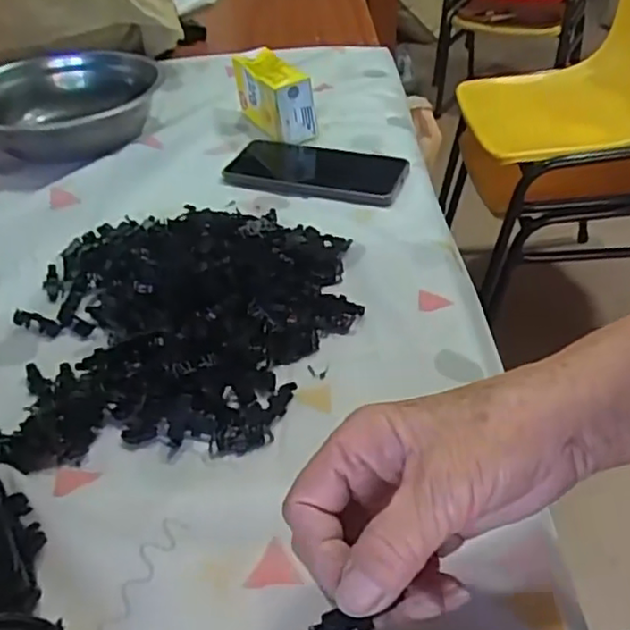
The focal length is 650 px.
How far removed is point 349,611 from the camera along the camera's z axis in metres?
0.230

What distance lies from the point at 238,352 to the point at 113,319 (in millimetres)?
86

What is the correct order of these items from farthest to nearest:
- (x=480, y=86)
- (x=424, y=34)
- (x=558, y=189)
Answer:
(x=424, y=34), (x=480, y=86), (x=558, y=189)

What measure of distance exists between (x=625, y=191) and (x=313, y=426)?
0.864 meters

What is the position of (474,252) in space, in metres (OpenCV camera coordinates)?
(0.363, -0.142, 1.463)

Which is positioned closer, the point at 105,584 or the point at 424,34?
the point at 105,584

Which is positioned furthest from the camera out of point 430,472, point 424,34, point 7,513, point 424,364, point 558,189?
point 424,34

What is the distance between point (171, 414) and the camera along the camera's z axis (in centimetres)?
38.9

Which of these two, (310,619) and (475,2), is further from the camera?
(475,2)

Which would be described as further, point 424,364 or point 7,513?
point 424,364

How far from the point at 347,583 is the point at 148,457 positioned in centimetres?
18.0

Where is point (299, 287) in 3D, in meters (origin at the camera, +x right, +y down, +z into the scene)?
(-0.011, -0.020, 0.467)

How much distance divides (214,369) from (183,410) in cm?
3.4

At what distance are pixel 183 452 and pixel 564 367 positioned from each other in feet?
0.723

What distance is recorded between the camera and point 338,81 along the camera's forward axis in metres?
0.772

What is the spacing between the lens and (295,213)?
0.548 metres

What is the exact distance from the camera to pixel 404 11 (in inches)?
93.95

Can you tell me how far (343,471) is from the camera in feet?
0.828

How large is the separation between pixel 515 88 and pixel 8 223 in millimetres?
954

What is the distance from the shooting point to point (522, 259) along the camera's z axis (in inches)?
43.58

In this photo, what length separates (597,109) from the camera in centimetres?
118.3

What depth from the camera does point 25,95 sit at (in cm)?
70.7

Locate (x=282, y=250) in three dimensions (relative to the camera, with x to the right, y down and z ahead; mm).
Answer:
(-23, -47, 479)
